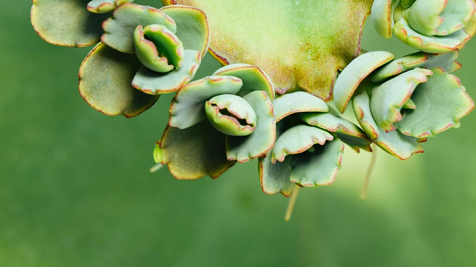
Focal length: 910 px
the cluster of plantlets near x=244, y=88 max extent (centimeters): 3.8
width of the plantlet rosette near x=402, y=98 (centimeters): 1.2
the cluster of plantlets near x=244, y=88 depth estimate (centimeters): 7.9
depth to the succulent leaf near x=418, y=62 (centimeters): 7.9
